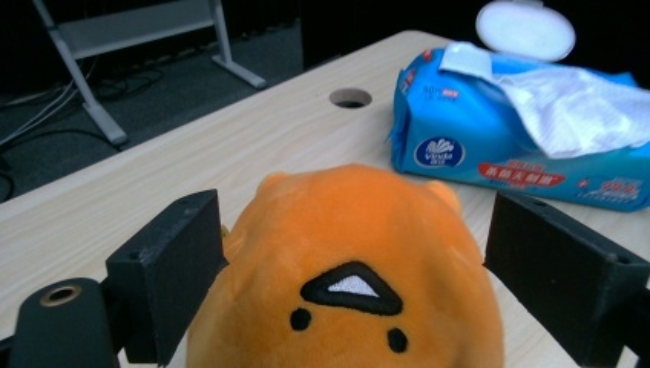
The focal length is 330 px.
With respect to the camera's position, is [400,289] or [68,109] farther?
[68,109]

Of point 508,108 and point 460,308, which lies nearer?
point 460,308

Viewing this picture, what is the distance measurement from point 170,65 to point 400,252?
2.27 m

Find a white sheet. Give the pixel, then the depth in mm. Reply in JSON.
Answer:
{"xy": [575, 106], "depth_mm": 220}

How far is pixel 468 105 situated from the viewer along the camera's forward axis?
24.4cm

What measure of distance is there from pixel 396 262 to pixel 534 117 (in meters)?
0.19

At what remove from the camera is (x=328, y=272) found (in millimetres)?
86

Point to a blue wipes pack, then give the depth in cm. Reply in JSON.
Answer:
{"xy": [491, 138], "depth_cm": 24.0}

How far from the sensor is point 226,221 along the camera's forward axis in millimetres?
249

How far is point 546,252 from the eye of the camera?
7.8cm

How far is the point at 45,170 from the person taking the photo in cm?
133.2

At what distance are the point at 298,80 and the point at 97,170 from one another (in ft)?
0.79

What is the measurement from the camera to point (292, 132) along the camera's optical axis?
33.3 centimetres

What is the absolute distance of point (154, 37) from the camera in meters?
1.73

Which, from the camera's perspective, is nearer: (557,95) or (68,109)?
(557,95)

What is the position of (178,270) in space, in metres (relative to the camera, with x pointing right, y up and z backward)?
(-0.031, -0.018, -0.071)

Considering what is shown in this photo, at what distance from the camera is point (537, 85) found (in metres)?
0.25

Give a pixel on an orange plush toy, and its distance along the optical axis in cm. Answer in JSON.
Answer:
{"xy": [345, 261], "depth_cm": 8.8}

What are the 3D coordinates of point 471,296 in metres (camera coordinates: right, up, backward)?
(0.039, -0.030, -0.087)

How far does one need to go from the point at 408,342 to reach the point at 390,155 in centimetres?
23.5
